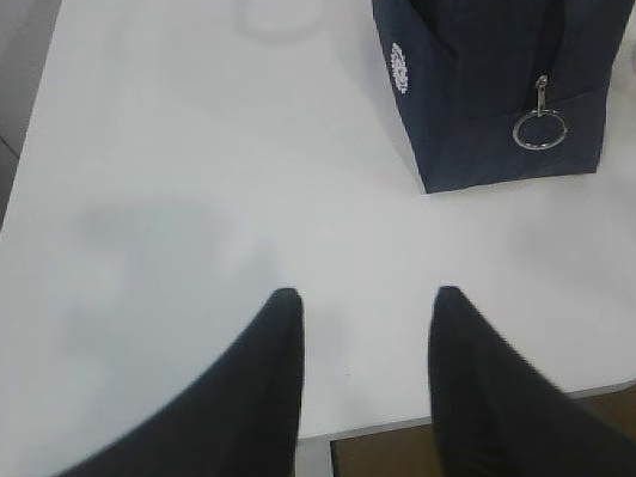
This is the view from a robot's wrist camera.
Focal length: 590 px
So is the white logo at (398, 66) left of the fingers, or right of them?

right

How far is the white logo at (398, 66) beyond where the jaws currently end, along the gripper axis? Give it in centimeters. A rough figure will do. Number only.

32

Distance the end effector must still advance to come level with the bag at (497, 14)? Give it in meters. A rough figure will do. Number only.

0.23

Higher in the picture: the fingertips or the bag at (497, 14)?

the bag at (497, 14)

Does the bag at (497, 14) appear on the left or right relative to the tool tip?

right

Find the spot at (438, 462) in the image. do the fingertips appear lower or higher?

higher

